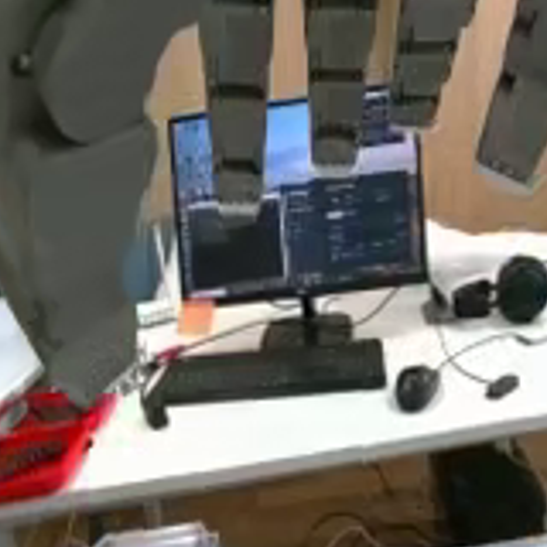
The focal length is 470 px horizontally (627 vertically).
Give me the range from the camera to the spot at pixel column 299, row 227.

The depth is 100.4 cm.

Compute the depth of the spot at pixel column 141, row 439 in camera coordinates.

About 77.3 cm.

How far is the spot at pixel column 8, row 476 to the spot at pixel column 288, row 305?

Looks like 69.9 cm.

How far does the spot at pixel column 466, row 199 lie from the point of view of this shot?

239.3 cm, roughly.

How far away from the viewer does the spot at pixel column 466, row 111 sit?

It's about 234.4 cm away.

What's nearer the camera in this picture, the spot at pixel column 288, row 305 or the spot at pixel column 8, row 476?

The spot at pixel column 8, row 476 is in front.

How far is the spot at pixel column 217, row 463 from where the picture was taken?

It's roughly 68.1 cm from the lens.

What is the Euclidean distance between the spot at pixel column 466, row 111 and the spot at pixel column 299, row 227?

Roughly 172.9 cm in a straight line.

